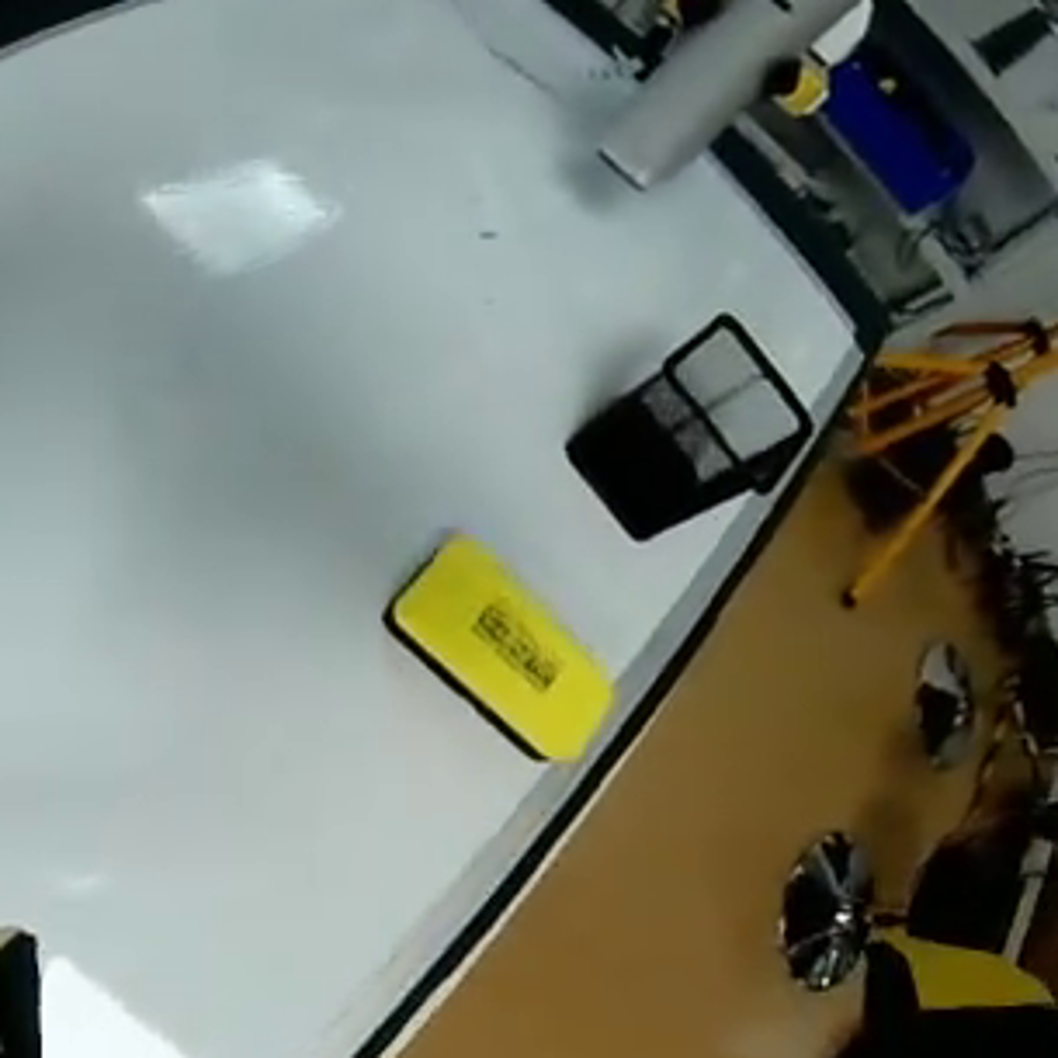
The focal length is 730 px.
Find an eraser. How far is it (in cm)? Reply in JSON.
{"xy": [497, 653], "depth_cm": 32.7}
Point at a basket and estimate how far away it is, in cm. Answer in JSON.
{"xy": [695, 421], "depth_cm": 32.0}
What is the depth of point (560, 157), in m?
0.455
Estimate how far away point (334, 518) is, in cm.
33.6
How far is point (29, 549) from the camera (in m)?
0.277
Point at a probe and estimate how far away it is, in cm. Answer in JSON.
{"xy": [709, 105], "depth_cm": 29.3}
